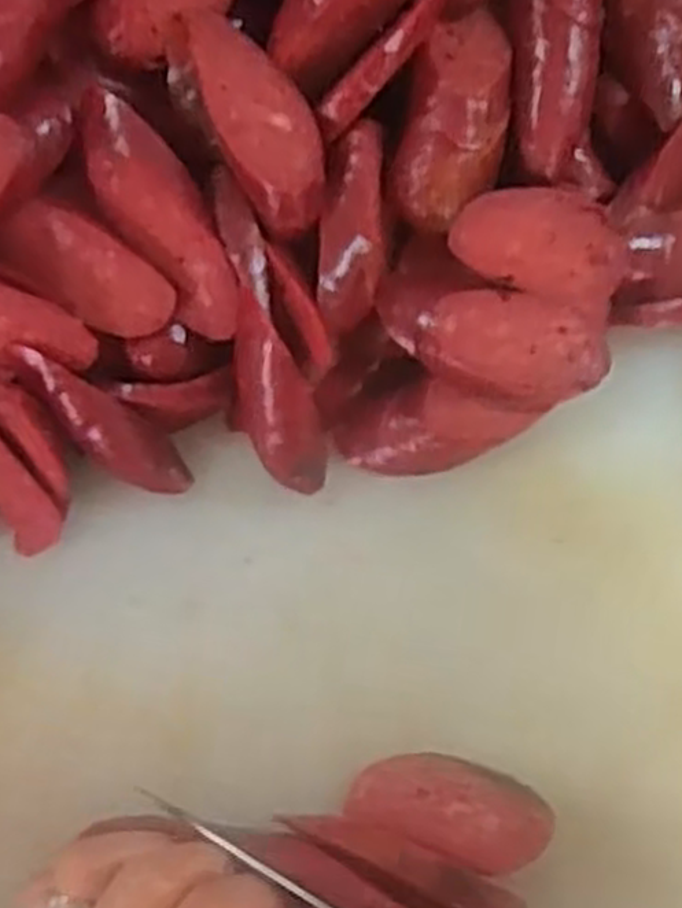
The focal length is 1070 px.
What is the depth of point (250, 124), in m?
0.38
